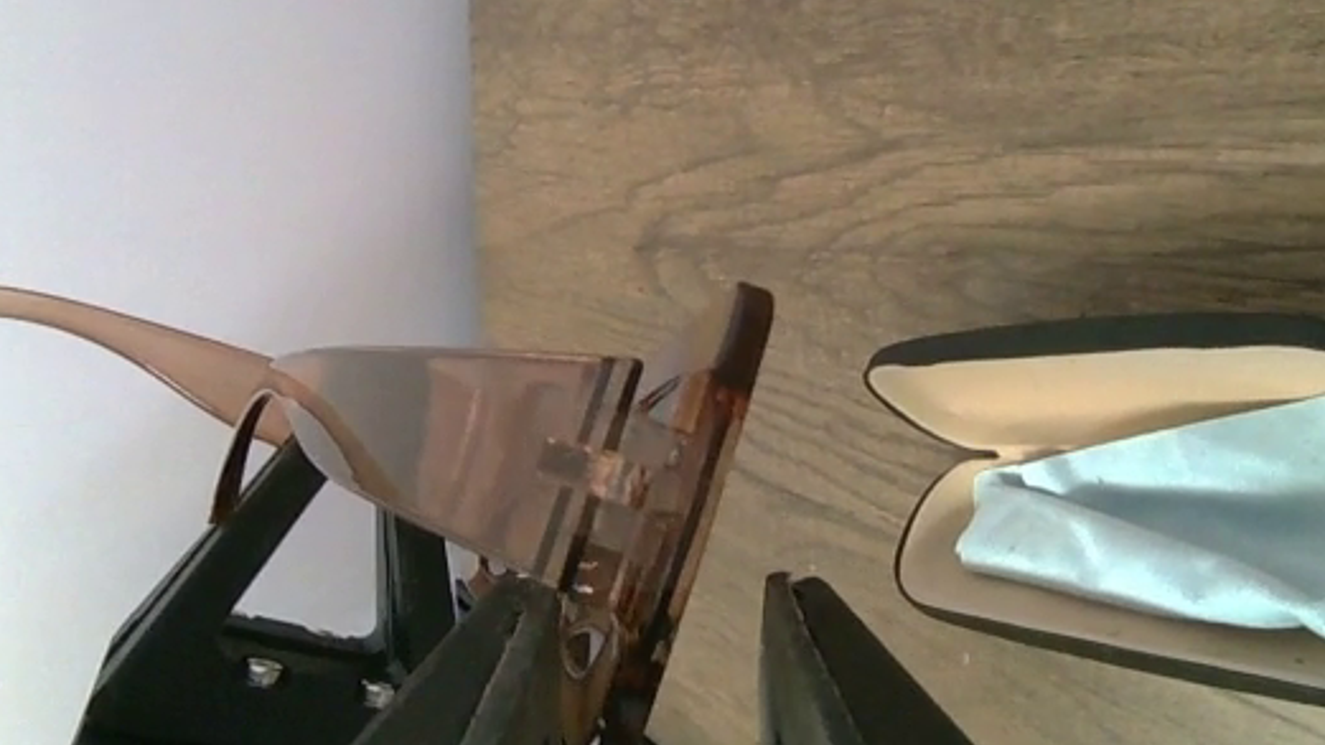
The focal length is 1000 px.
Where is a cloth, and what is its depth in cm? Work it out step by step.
Location: (1277, 517)
Edge pixels: (1189, 619), (1222, 418)
Size in pixels = √((1222 - 1189)² + (619 - 418)²) = 204 px
Physical size ≈ 5.6 cm
Depth = focal length · physical size / size in pixels = 1000 · 5.6 / 204 = 27.5 cm
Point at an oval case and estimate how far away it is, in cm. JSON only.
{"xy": [1023, 392], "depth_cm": 30.3}
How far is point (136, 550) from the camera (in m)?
0.66
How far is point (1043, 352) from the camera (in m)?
0.27
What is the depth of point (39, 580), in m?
0.63
